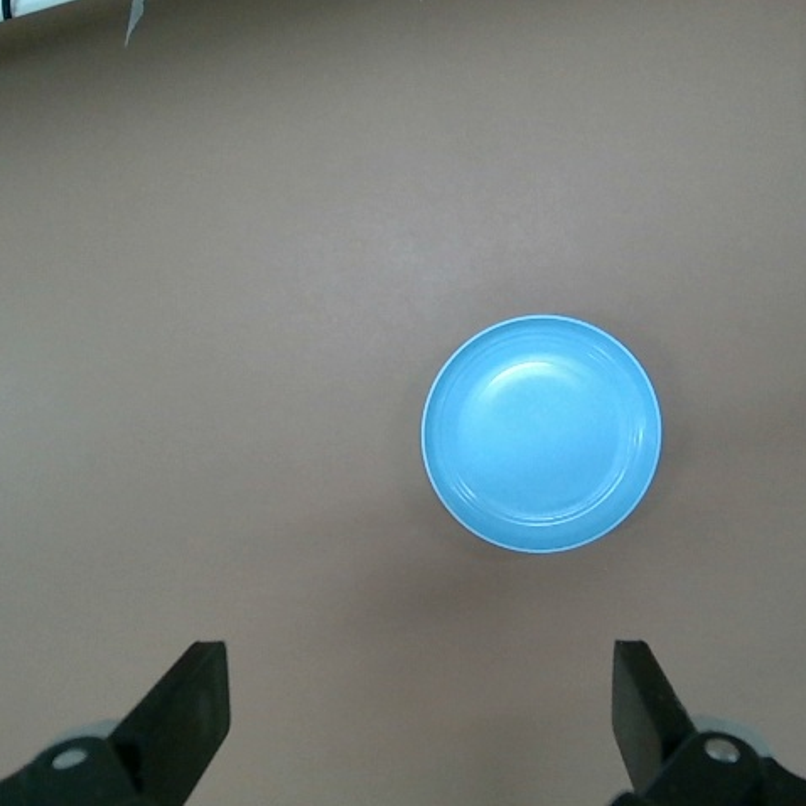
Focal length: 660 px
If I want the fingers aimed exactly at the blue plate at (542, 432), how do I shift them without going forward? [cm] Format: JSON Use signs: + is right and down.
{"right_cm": 7.6, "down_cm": -0.8}
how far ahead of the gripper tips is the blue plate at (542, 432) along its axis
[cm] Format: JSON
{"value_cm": 39.2}
